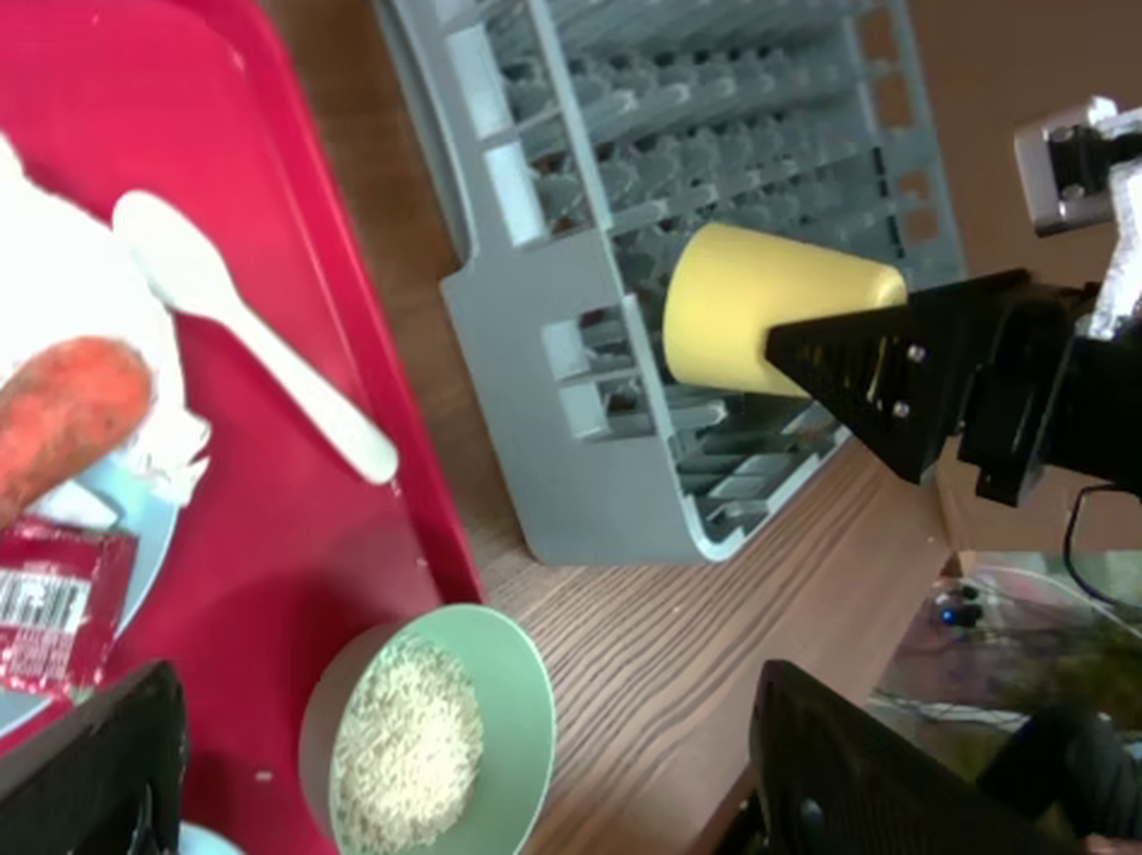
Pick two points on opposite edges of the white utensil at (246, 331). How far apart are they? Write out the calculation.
Actual size ≈ 15.6 cm
Endpoints: (119, 204), (391, 477)
Apparent size = sqrt((391 - 119)^2 + (477 - 204)^2) = 385 px
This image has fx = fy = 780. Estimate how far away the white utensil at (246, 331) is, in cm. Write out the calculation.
Distance from the camera = focal length * actual size / apparent size = 780 * 15.6 / 385 = 31.6 cm
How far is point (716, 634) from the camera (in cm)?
53.7
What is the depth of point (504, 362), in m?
0.39
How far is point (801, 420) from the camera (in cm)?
48.9
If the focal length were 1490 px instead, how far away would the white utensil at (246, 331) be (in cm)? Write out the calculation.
Distance from the camera = focal length * actual size / apparent size = 1490 * 15.6 / 385 = 60.4 cm
